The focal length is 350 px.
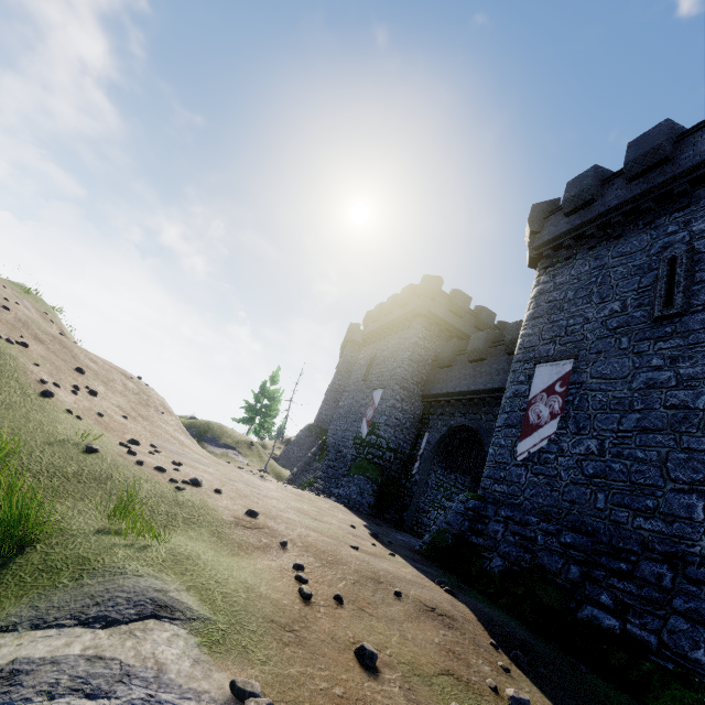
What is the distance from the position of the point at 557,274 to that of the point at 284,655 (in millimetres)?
16430

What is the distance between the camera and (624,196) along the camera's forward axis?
1345 centimetres

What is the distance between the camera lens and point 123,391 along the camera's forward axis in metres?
14.4

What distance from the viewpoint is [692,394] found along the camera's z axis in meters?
8.89

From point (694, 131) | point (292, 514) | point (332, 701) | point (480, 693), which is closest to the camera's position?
point (332, 701)

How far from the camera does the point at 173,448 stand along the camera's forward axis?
12109mm

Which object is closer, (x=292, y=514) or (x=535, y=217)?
(x=292, y=514)

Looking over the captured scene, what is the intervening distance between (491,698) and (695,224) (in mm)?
13806

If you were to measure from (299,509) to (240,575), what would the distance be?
263 inches

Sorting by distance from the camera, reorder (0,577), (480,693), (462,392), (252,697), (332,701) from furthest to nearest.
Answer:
(462,392)
(480,693)
(0,577)
(332,701)
(252,697)

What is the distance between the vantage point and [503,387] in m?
18.1

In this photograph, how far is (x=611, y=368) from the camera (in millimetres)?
11094

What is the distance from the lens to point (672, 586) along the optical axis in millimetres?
7410

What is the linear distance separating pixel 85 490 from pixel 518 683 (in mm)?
7563

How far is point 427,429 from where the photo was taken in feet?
76.2

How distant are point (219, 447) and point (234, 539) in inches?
962

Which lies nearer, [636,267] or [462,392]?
[636,267]

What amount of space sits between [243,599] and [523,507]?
399 inches

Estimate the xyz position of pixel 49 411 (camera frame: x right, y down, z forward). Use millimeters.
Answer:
(-6975, 1354, 8102)

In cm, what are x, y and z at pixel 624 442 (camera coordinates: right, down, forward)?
(752, 249, 976)

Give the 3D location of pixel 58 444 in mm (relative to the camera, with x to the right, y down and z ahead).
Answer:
(-5807, 1819, 6973)

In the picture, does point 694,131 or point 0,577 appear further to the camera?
point 694,131

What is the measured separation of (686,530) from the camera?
7773mm
